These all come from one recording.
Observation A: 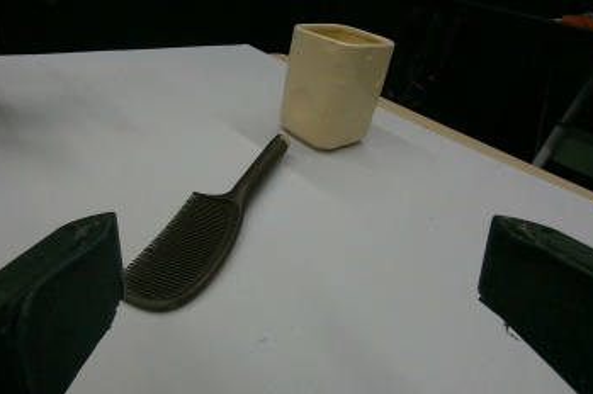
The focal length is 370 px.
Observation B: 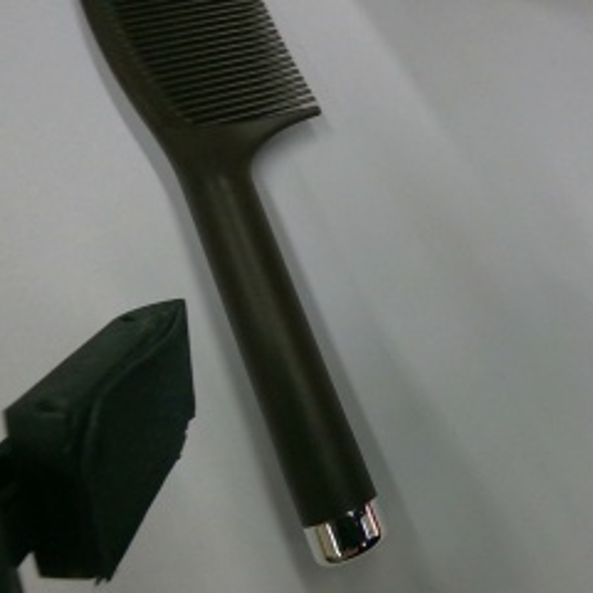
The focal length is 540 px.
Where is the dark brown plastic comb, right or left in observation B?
left

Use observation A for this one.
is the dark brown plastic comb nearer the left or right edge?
left

